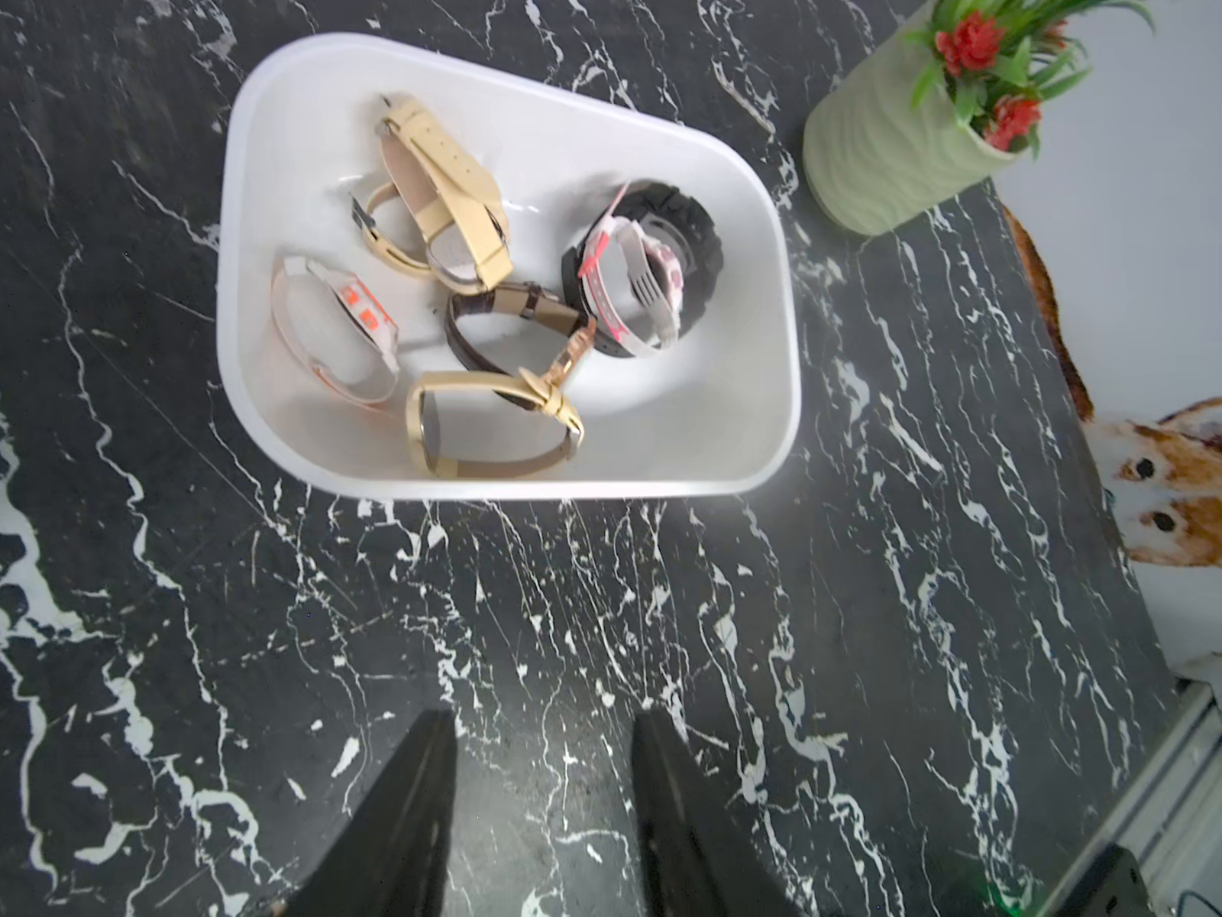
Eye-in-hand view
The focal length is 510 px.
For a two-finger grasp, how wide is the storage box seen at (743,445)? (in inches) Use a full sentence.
The storage box seen at (743,445) has a width of 6.3 in.
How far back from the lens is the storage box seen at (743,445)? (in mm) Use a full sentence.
From the viewpoint of this photo, the storage box seen at (743,445) is 252 mm away.
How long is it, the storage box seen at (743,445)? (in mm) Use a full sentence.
In the real world, the longest dimension of the storage box seen at (743,445) is about 242 mm.
